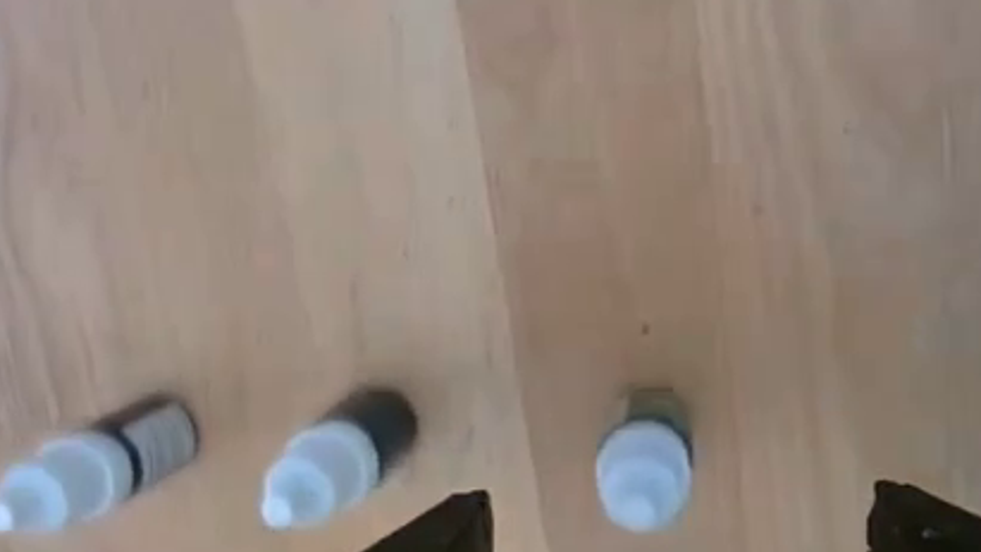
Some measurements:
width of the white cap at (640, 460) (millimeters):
16
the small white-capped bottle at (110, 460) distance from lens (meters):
0.156
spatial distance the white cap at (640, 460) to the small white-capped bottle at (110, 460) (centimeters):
10.9
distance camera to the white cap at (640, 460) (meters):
0.134
